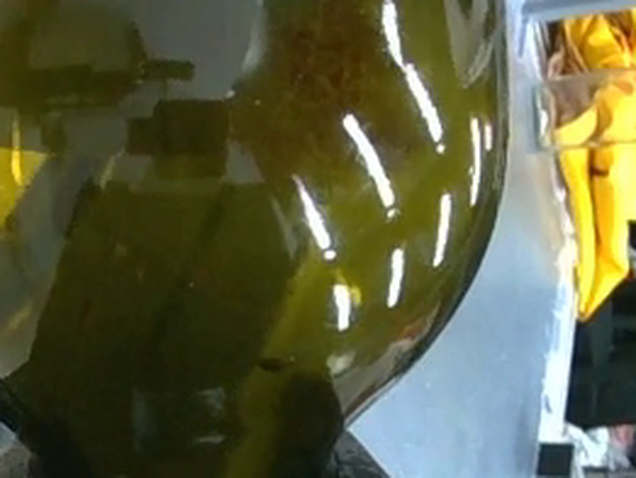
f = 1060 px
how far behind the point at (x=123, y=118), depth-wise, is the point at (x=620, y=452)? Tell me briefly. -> 379.0cm farther.
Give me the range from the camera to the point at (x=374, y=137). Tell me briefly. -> About 9.7cm.
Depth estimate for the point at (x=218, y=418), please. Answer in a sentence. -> I'd say 10.0cm.
